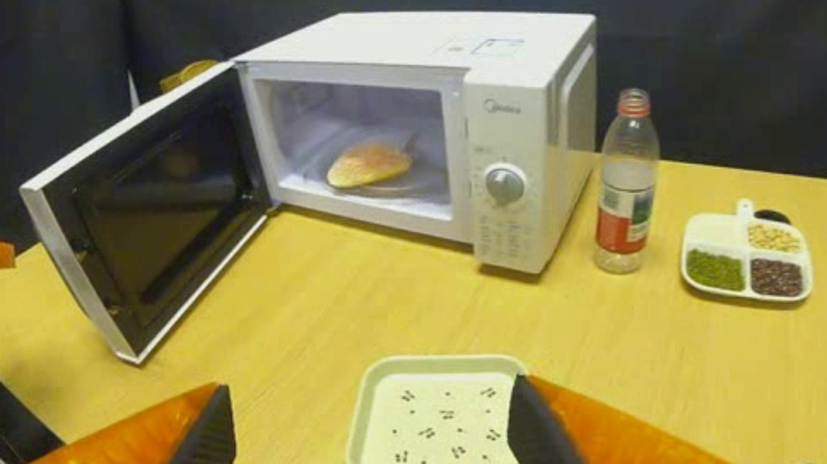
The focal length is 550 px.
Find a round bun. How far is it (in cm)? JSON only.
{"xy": [369, 164], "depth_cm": 73.6}
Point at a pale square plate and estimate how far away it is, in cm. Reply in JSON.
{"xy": [438, 420], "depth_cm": 41.0}
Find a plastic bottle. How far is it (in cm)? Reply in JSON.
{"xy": [627, 181], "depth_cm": 49.5}
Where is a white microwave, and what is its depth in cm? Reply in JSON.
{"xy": [523, 104], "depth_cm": 46.7}
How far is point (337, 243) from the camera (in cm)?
69.2
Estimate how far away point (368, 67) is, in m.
0.587
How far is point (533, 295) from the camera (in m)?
0.543
